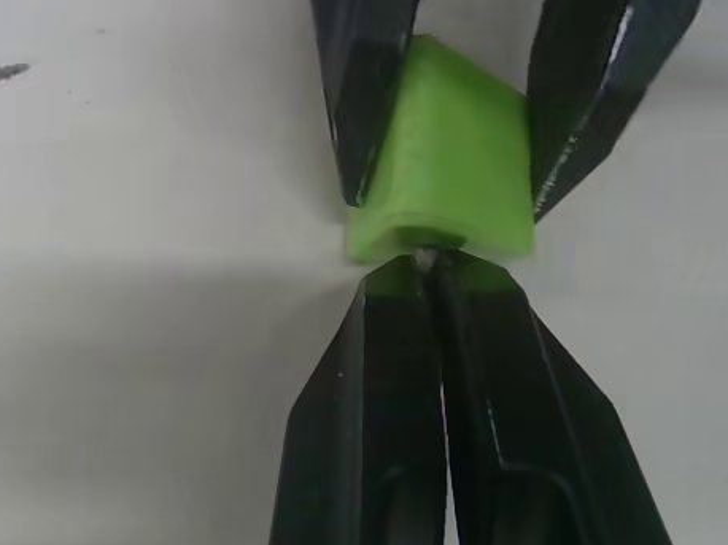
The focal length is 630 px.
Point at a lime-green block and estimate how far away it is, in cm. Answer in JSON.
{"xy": [452, 185], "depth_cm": 9.1}
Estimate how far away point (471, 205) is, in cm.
9.2
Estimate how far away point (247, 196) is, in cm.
10.9
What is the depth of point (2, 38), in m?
0.112
